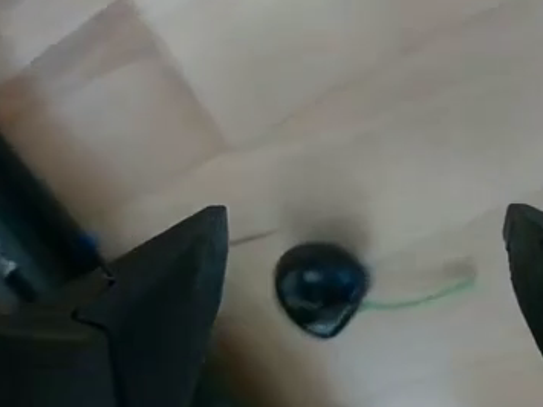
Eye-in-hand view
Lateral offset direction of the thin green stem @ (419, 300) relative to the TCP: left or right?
Right
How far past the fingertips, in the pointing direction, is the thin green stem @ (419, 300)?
About 0.024 meters
